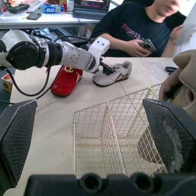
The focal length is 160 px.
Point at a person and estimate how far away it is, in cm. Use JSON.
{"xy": [141, 30], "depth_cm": 91.3}
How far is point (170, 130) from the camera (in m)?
0.072
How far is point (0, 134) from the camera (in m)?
0.061
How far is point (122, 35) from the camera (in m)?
0.945
